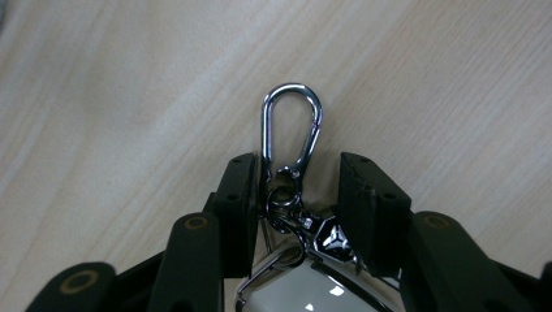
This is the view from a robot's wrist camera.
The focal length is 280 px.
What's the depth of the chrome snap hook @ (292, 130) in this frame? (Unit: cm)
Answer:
The chrome snap hook @ (292, 130) sits about 10.8 centimetres away.
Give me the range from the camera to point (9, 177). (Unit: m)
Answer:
0.109 metres.
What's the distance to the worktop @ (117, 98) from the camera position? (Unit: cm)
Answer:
10.5 centimetres.
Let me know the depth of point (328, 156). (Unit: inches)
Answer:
Around 4.3 inches.
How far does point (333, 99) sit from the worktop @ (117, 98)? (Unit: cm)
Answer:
Around 8.1 centimetres.
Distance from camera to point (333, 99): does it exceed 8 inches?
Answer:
No
